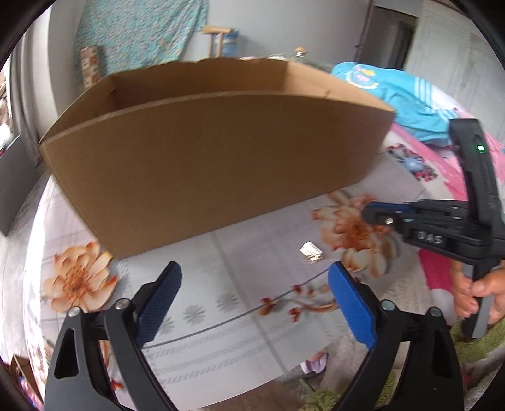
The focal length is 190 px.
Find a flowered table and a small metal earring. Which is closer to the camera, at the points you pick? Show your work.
Flowered table: at (240, 341), depth ≈ 10.7 cm
Small metal earring: at (311, 251), depth ≈ 15.8 cm
Compare the depths: 10.7 < 15.8
Closer: flowered table
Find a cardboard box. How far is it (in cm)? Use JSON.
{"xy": [221, 151], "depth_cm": 10.1}
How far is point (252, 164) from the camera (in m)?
0.120
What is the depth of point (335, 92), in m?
0.210
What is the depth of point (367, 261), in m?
0.155
